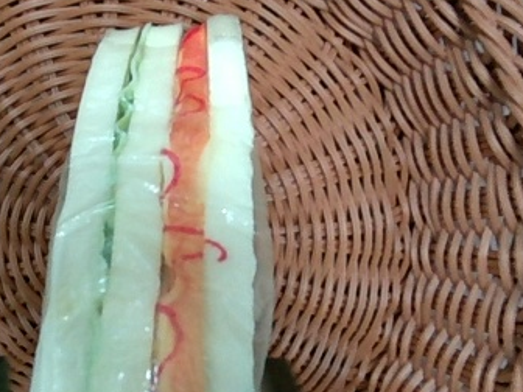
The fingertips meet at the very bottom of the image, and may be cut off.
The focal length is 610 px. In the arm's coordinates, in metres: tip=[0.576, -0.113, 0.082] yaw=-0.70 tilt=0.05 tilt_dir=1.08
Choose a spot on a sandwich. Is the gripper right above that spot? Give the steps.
Sandwich: at (148, 305)
Where the gripper would land: (138, 380)
Error right in the image ≈ 0.004 m
Error up in the image ≈ 0.028 m
Image right, in the arm's axes = (cos(yaw), sin(yaw)) = (cos(-0.70), sin(-0.70)) = (0.765, -0.644)
Image up, in the arm's axes = (-sin(yaw), cos(yaw)) = (0.644, 0.765)
Move = error right × image right + error up × image up = 0.004 × (0.765, -0.644) + 0.028 × (0.644, 0.765) = (0.021, 0.019) m
Goal = tip + move = (0.576, -0.113) + (0.021, 0.019) = (0.597, -0.094) m
Distance to move = √(0.021² + 0.019²) = 0.028 m
Lined up (within 0.02 m)? 0.028 ≥ 0.02, so no
